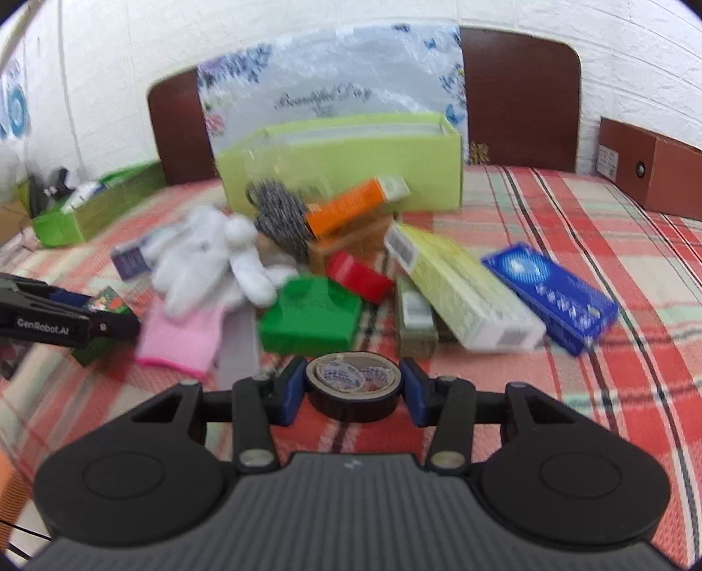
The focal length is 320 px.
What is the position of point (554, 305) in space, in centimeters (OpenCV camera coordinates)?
(13.4, 1.4, 18.5)

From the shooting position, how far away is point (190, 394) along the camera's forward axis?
0.078m

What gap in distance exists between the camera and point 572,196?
352mm

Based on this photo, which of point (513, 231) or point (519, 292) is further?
point (513, 231)

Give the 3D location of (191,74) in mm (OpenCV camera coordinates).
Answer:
(-310, -406, 483)

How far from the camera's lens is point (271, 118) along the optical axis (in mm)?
513

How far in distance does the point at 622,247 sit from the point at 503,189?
0.178m

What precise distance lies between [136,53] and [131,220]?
0.419 metres

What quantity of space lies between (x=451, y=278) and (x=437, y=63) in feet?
1.373

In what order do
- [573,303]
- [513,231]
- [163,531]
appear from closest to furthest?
[163,531] < [573,303] < [513,231]

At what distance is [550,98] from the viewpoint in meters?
0.391

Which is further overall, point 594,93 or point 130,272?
point 594,93

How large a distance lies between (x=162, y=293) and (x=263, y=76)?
0.445m

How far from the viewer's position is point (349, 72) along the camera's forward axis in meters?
0.445

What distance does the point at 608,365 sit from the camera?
0.155 m

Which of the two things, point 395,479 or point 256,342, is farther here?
point 256,342

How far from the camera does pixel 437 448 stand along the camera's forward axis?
0.060 meters

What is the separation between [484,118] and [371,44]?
0.216 m

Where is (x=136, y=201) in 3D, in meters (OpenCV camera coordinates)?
(-0.445, -0.170, 0.555)

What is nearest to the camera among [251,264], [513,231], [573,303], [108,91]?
[573,303]

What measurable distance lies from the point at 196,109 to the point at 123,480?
2.181 feet

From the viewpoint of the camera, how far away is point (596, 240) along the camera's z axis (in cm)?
27.5

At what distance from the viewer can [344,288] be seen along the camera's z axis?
216 millimetres
